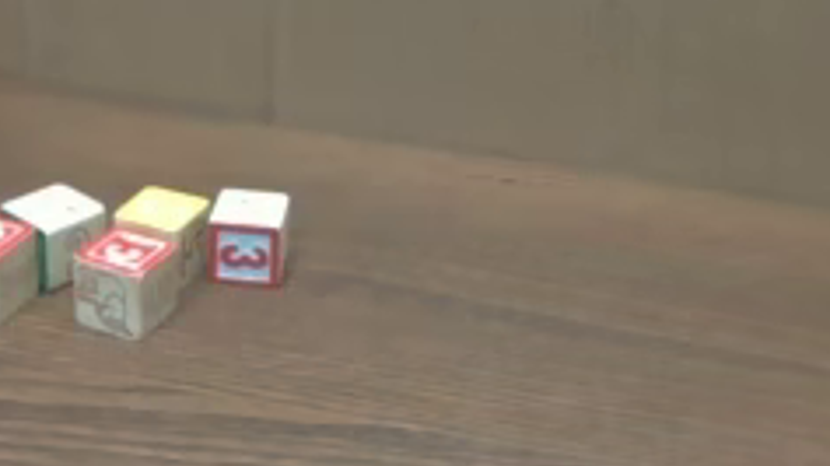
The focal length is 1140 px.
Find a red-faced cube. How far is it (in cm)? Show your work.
Location: (250, 211)
Edges: (244, 281), (250, 190)
Size in pixels = √((250 - 244)² + (281 - 190)²) = 91 px
Physical size ≈ 3.8 cm
Distance = focal length × physical size / size in pixels = 1140 × 3.8 / 91 = 47.6 cm
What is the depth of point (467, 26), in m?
0.61
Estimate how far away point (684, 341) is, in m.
0.48
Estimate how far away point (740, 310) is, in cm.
50.8
